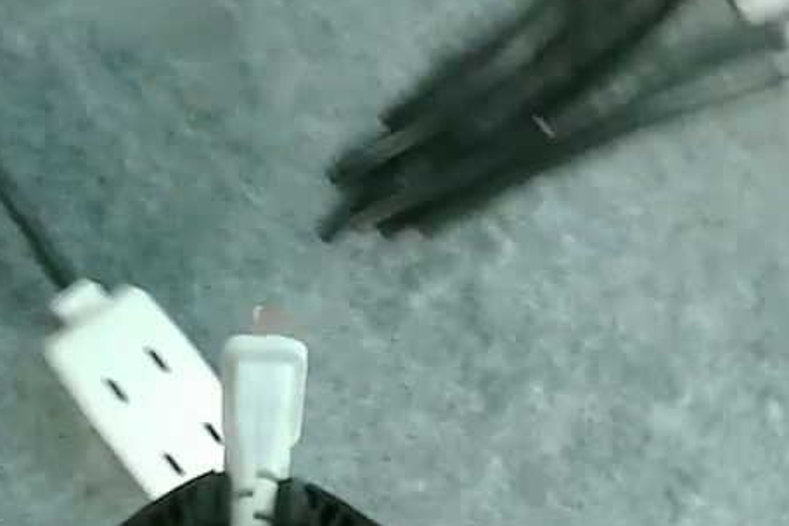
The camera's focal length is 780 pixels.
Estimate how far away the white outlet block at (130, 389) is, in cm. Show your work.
Real span ≈ 2.9 cm
Edges: (90, 419), (191, 344)
Span in pixels = √((191 − 90)² + (419 − 344)²) = 126 px
Depth = focal length × real span ÷ span in pixels = 780 × 2.9 ÷ 126 = 18.0 cm
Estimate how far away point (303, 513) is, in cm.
11.9
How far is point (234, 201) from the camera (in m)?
0.208
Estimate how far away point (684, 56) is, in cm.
23.0
